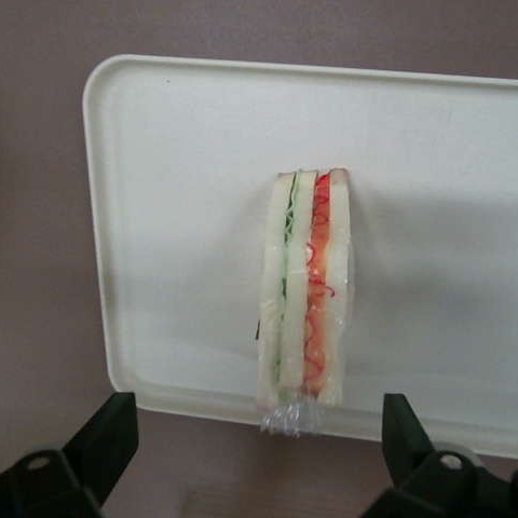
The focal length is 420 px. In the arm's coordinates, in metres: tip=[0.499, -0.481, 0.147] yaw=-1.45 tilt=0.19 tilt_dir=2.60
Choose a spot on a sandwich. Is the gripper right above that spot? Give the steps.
Sandwich: pixel (307, 286)
Going straight down, the gripper lands at: (284, 325)
Gap right in the image ≈ 0.010 m
Gap up in the image ≈ 0.016 m
Image right, in the arm's axes = (cos(yaw), sin(yaw)) = (cos(-1.45), sin(-1.45)) = (0.121, -0.993)
Image up, in the arm's axes = (-sin(yaw), cos(yaw)) = (0.993, 0.121)
Move = gap right × image right + gap up × image up = 0.010 × (0.121, -0.993) + 0.016 × (0.993, 0.121) = (0.017, -0.008) m
New position = tip + move = (0.499, -0.481) + (0.017, -0.008) = (0.516, -0.489) m
Length of the move = √(0.017² + (-0.008)²) = 0.019 m
Lined up (within 0.02 m)? 0.019 < 0.02, so yes
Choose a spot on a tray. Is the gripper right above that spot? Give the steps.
Tray: pixel (464, 216)
Going straight down, the gripper lands at: (284, 325)
Gap right in the image ≈ 0.109 m
Gap up in the image ≈ 0.045 m
Image right, in the arm's axes = (cos(yaw), sin(yaw)) = (cos(-1.45), sin(-1.45)) = (0.121, -0.993)
Image up, in the arm's axes = (-sin(yaw), cos(yaw)) = (0.993, 0.121)
Move = gap right × image right + gap up × image up = 0.109 × (0.121, -0.993) + 0.045 × (0.993, 0.121) = (0.058, -0.103) m
New position = tip + move = (0.499, -0.481) + (0.058, -0.103) = (0.557, -0.584) m
Length of the move = √(0.058² + (-0.103)²) = 0.118 m
Lined up (within 0.02 m)? 0.118 ≥ 0.02, so no
